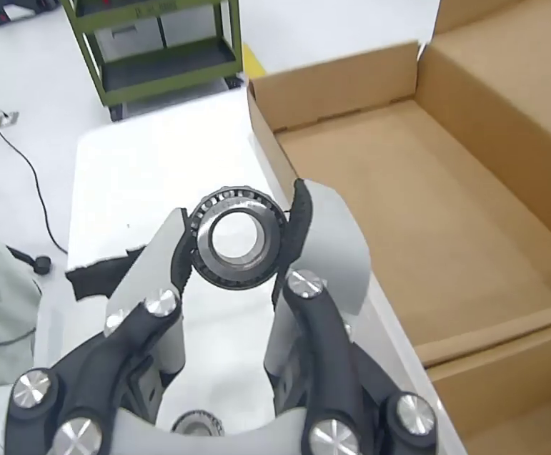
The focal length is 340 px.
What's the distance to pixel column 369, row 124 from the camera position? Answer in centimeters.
~41.0 centimeters
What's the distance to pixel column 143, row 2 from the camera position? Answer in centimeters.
~115.9 centimeters
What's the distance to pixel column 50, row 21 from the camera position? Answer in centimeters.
~226.8 centimeters
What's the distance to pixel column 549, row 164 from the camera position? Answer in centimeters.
~30.1 centimeters
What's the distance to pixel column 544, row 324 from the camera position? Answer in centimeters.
~20.3 centimeters
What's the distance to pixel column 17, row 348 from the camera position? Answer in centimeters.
~61.7 centimeters
